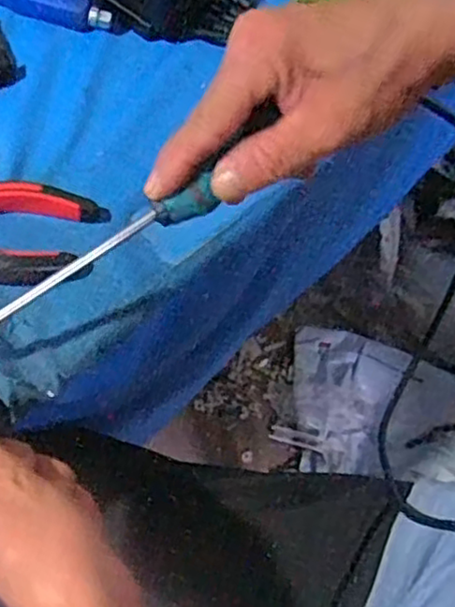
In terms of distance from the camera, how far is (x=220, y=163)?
1.021 ft

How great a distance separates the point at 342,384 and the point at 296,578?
0.615 metres

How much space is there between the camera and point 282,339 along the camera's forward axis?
3.492ft

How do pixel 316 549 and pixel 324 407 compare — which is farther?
pixel 324 407

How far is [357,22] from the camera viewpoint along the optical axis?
0.961 ft

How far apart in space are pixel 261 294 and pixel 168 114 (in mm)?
595

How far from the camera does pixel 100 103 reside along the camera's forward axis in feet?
1.392

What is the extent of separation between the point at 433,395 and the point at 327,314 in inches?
7.68

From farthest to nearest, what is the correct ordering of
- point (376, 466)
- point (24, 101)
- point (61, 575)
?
1. point (376, 466)
2. point (24, 101)
3. point (61, 575)

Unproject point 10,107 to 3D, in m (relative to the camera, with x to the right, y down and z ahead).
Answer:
(-0.137, -0.123, 0.409)

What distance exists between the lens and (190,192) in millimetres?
316

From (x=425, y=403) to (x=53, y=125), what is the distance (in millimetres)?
803

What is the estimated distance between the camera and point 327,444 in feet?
3.315

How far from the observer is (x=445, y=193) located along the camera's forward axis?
0.990m

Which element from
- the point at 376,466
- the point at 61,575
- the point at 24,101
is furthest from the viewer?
the point at 376,466

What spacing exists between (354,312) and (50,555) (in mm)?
845

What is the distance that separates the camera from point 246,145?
1.005ft

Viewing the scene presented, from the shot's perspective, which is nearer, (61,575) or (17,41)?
(61,575)

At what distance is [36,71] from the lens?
1.385 ft

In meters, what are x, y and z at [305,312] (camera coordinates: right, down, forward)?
(0.113, 0.014, 1.061)

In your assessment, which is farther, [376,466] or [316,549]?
[376,466]

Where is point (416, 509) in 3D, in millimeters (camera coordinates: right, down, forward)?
(115, 129, 445)

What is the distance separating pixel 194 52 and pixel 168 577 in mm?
350
